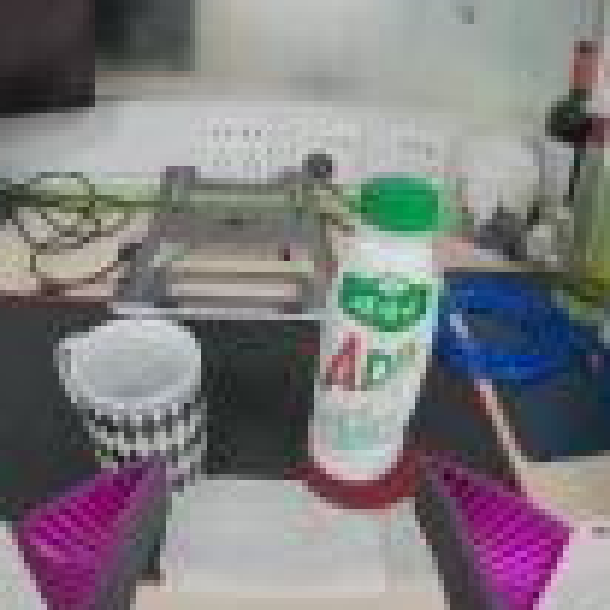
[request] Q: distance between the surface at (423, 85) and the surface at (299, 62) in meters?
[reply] approx 0.168 m
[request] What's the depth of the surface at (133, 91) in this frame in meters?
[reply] Roughly 0.617 m from the viewpoint.
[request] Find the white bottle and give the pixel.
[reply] (370, 322)
